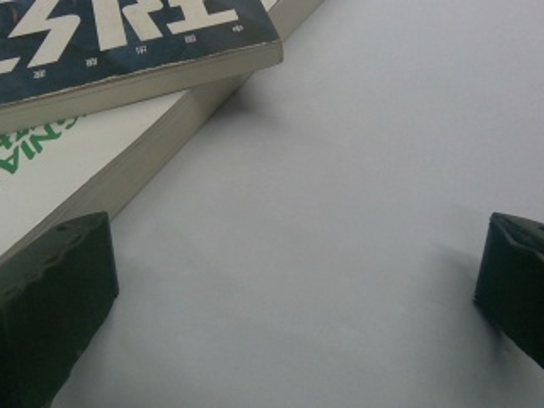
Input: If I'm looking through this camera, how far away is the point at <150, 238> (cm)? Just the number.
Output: 10.2
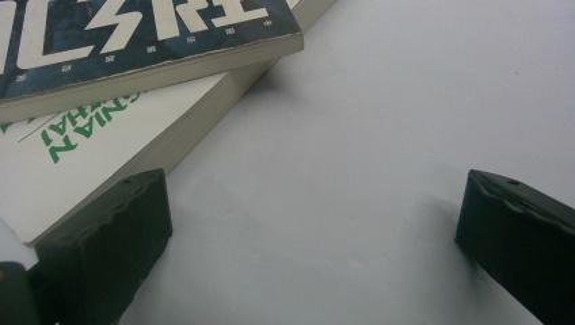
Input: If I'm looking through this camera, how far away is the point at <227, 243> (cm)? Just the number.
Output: 9.4
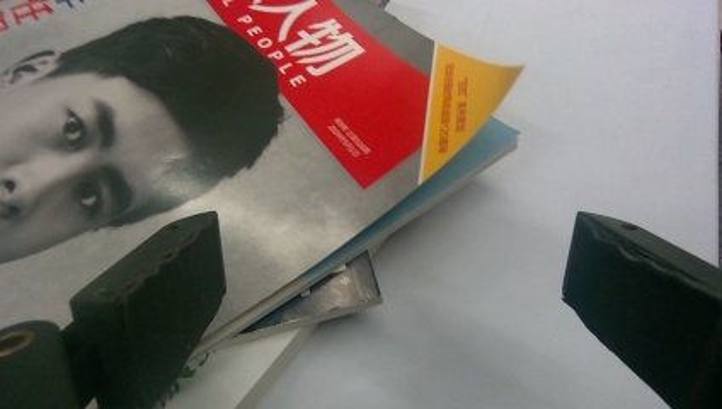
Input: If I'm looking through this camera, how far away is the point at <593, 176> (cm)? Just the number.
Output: 16.9
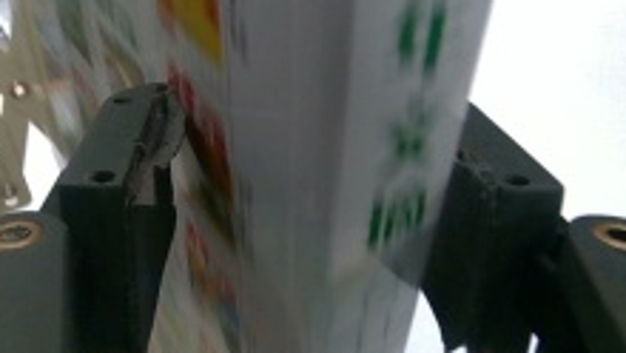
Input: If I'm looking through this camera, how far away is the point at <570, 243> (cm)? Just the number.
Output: 7.5
